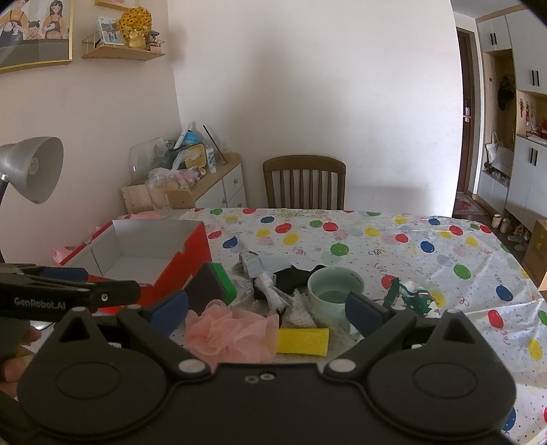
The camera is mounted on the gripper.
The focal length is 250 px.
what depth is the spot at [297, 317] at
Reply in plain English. The spot at [297, 317] appears at a camera distance of 0.356 m.
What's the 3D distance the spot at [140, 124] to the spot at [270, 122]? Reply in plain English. The real-world distance between the spot at [140, 124] and the spot at [270, 122] is approximately 0.670 m.
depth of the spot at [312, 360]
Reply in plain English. The estimated depth of the spot at [312, 360] from the camera is 0.325 m.
